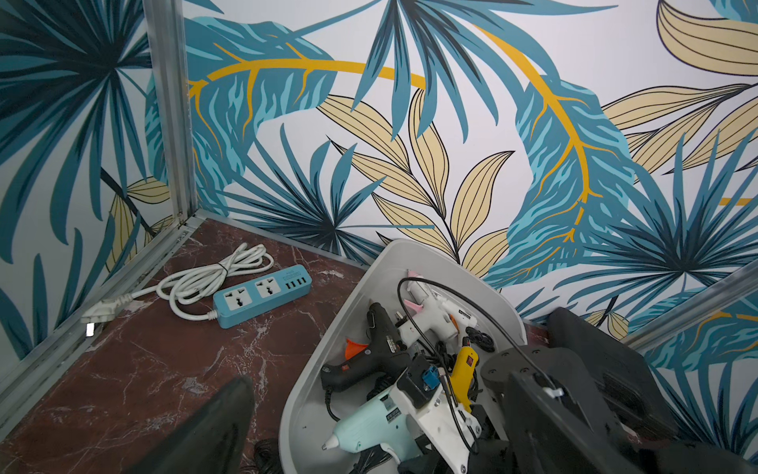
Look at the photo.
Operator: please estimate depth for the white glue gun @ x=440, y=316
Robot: 21.3 inches
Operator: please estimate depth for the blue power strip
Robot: 16.9 inches
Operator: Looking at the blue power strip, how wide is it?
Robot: 2.2 inches
